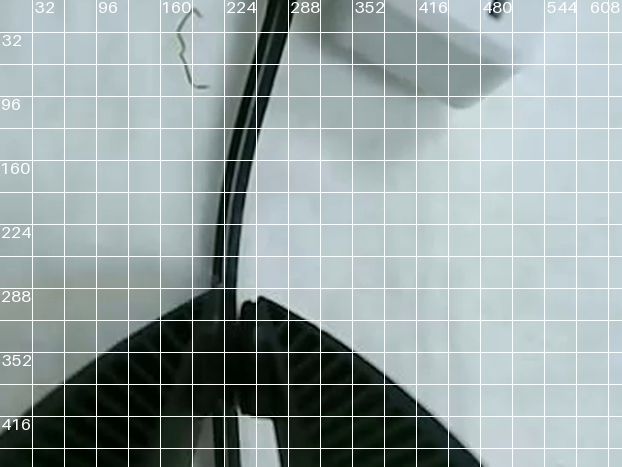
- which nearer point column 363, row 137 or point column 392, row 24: point column 392, row 24
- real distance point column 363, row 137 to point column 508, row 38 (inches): 1.3
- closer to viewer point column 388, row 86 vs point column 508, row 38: point column 508, row 38
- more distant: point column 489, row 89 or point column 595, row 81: point column 595, row 81
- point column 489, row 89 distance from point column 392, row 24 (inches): 0.7
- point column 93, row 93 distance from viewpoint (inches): 5.1
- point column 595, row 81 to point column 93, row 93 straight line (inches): 3.7
